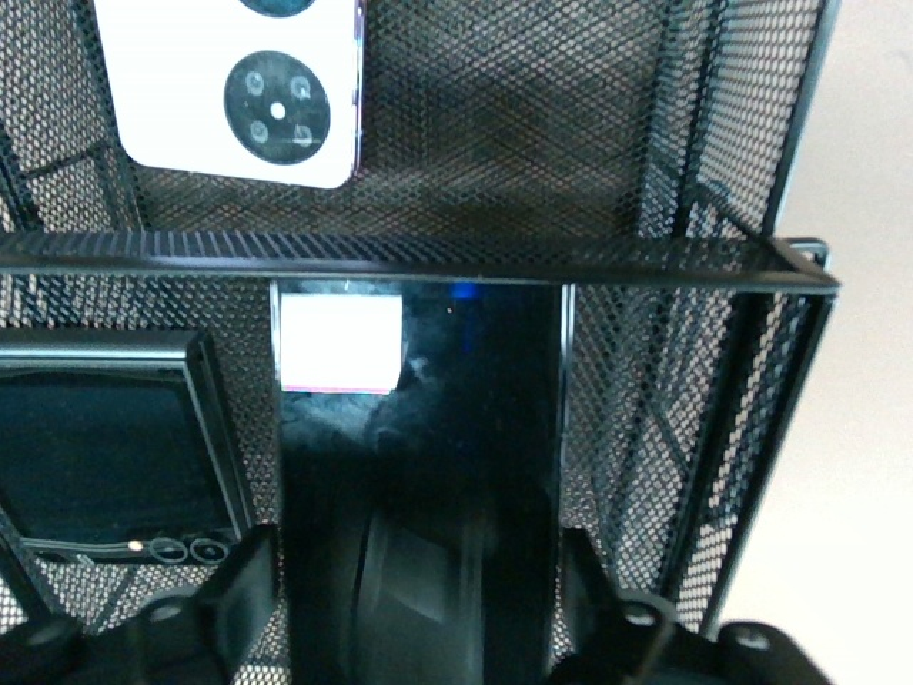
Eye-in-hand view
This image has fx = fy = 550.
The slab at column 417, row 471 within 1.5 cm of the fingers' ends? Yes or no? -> No.
